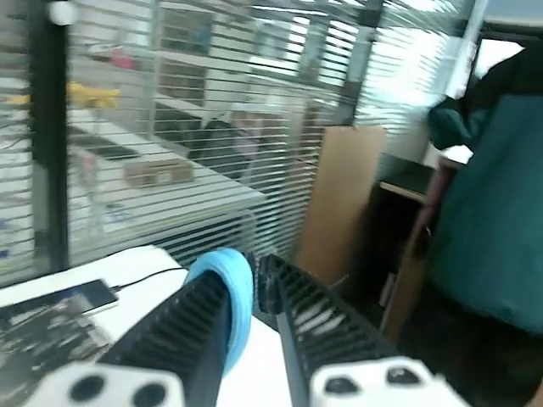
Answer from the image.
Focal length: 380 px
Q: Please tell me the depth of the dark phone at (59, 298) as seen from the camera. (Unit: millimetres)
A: ~627 mm
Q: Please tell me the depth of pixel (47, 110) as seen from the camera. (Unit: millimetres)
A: ~613 mm
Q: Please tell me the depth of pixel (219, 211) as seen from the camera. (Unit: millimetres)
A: ~1038 mm
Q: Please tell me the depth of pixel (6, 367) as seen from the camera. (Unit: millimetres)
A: ~484 mm
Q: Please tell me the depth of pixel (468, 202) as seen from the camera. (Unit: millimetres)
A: ~1001 mm
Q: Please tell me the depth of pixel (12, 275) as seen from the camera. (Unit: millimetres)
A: ~665 mm
